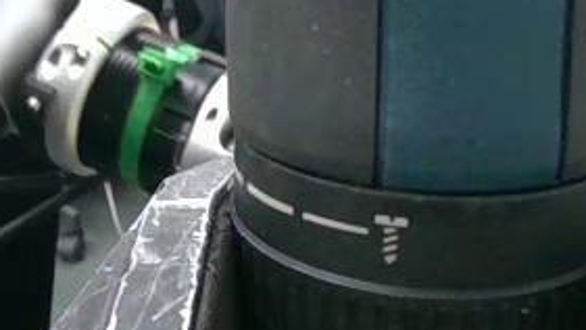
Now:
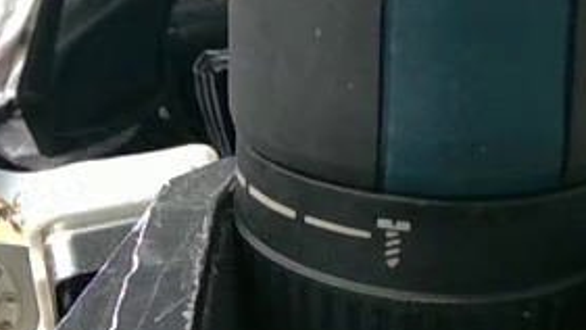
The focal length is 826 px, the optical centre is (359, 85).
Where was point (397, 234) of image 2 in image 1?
moved
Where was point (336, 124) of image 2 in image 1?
moved
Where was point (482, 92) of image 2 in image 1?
moved
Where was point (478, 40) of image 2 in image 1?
moved
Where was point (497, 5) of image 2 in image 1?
moved
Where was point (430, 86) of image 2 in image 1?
moved
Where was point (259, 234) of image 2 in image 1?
on the gripper
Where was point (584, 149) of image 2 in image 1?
on the gripper
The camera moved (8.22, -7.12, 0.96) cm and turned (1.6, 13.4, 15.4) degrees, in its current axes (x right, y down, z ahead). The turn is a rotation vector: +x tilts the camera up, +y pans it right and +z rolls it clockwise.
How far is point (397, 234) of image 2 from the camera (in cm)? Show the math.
Same point in image 1: it moved, so can't triangulate
Depth ≈ 6.9 cm
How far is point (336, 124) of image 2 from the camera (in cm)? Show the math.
Same point in image 1: it moved, so can't triangulate
Depth ≈ 6.8 cm
